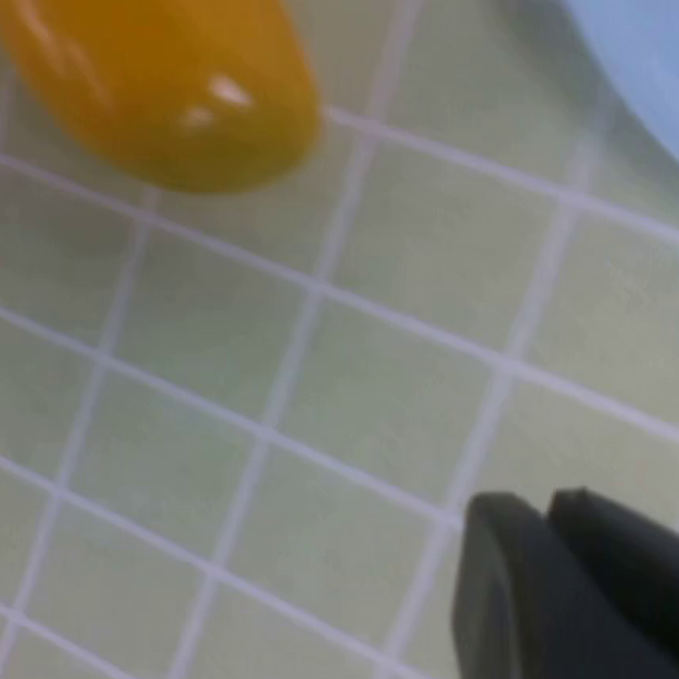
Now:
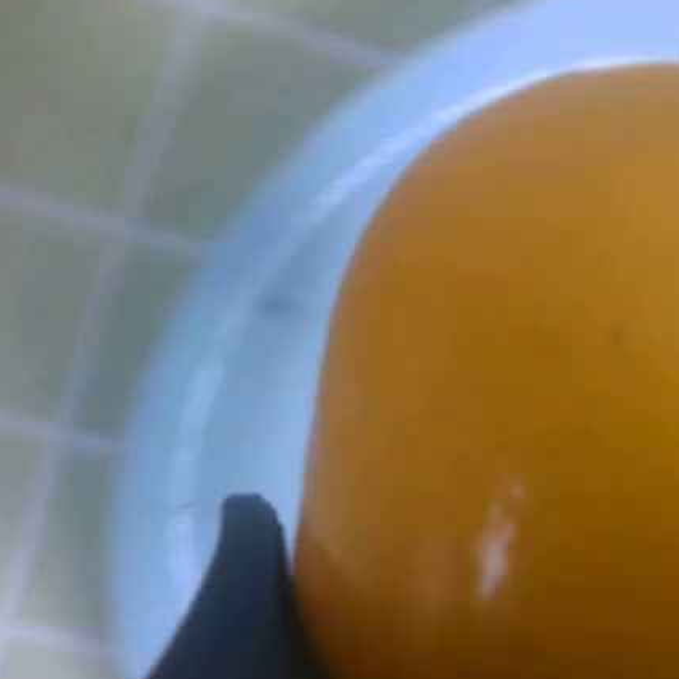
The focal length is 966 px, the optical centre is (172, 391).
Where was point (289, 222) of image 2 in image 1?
out of view
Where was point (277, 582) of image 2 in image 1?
on the gripper
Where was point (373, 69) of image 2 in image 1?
out of view
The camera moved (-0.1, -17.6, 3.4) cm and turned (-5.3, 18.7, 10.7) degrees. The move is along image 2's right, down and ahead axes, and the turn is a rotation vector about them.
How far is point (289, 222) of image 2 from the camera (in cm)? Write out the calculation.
Match in image 1: out of view, so can't triangulate
Depth ~ 18.8 cm
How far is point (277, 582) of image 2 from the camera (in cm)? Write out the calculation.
Match in image 1: it moves with the camera, so can't triangulate
Depth ~ 9.2 cm
